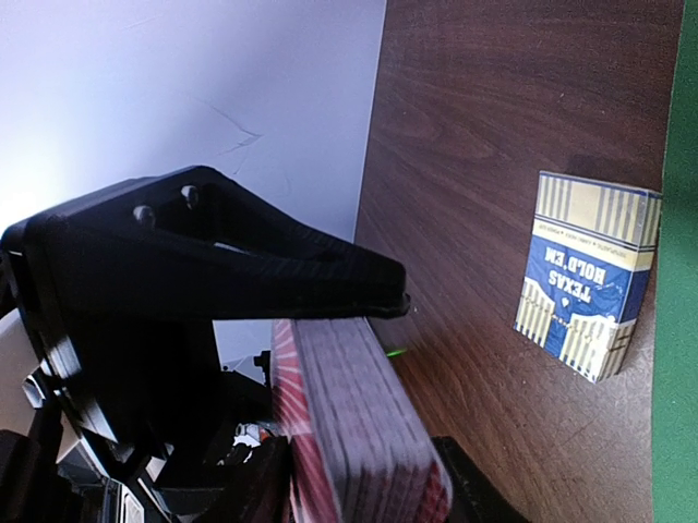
sensor-to-spot at pixel x=585, y=82 distance	154 mm.
depth of the spot at pixel x=202, y=97	437 mm.
the spot at pixel x=241, y=207 observed depth	105 mm.
